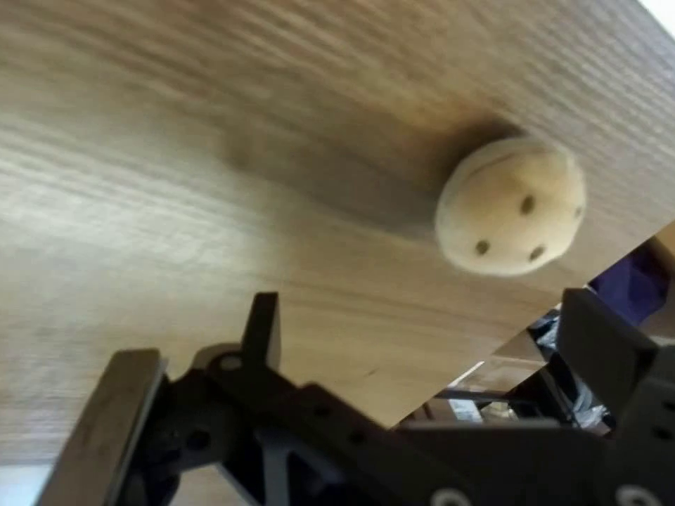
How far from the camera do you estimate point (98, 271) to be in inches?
6.32

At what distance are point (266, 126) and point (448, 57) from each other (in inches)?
2.05

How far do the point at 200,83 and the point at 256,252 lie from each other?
0.062 m

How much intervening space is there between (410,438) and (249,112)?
0.296 ft

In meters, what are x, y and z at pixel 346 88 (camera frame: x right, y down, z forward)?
(0.002, -0.044, 0.137)

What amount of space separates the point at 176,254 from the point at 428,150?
8.6 centimetres

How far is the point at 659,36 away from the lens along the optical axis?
15.2 cm

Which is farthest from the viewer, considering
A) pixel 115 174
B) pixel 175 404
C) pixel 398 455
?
pixel 115 174

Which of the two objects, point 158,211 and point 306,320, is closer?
point 158,211

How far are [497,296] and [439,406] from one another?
118.6cm

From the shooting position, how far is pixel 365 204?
172 millimetres

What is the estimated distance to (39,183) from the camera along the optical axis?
0.438 ft

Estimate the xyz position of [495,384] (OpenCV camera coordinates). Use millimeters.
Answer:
(452, 378, 1476)

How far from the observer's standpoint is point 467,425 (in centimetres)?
9.7

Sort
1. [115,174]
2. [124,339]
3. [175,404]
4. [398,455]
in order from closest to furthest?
[398,455] → [175,404] → [115,174] → [124,339]

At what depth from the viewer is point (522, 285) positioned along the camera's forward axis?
0.765 ft

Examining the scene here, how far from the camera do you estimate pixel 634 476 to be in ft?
0.238

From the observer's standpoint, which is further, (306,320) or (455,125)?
(306,320)

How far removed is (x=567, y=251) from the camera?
9.03 inches

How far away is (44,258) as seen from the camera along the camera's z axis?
15.2 cm

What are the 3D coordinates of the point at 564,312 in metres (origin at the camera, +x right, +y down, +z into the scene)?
(0.070, 0.018, 0.159)

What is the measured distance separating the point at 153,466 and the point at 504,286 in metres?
0.171

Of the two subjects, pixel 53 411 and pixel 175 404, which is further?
pixel 53 411
